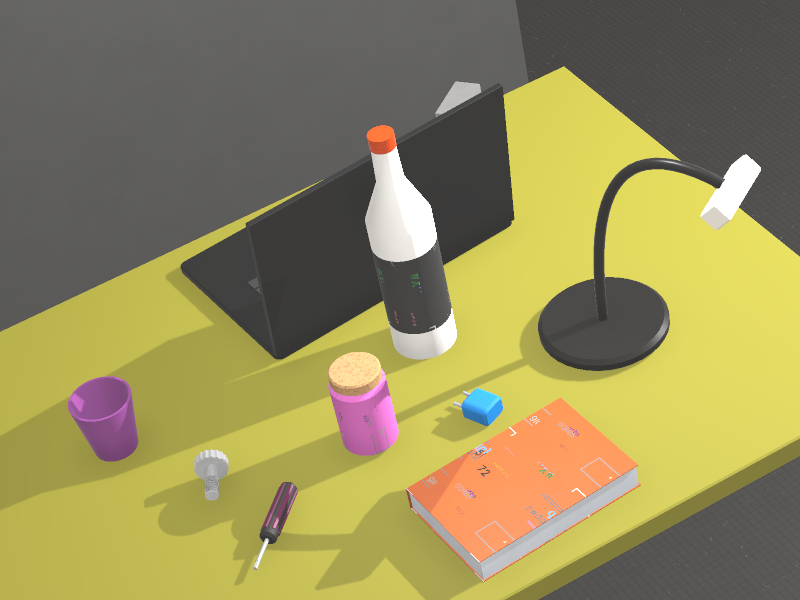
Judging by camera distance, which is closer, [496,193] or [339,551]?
[339,551]

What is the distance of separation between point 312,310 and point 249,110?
1.435 ft

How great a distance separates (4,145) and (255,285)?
0.37 metres

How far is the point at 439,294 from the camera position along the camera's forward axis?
2.42 meters

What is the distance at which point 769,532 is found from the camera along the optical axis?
337.4 cm

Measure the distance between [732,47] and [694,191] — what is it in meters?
1.86

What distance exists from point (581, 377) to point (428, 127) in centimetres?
33.6

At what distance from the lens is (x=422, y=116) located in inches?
116.85

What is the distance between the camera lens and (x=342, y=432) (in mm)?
2345

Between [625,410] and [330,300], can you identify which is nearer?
[625,410]

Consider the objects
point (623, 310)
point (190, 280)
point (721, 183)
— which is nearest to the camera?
point (721, 183)

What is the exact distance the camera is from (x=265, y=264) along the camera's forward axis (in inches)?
94.10

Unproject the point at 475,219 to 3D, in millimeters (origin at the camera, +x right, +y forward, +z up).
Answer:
(92, 2570, 98)

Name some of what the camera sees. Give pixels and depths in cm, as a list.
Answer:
- jar (362,404): 229.8 cm
- book (523,488): 223.4 cm

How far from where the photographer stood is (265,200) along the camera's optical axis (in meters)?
2.91

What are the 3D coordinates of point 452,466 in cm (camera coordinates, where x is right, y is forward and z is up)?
(5.7, 227.7, -18.0)

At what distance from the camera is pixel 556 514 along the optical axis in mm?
2198

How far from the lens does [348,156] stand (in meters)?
2.94
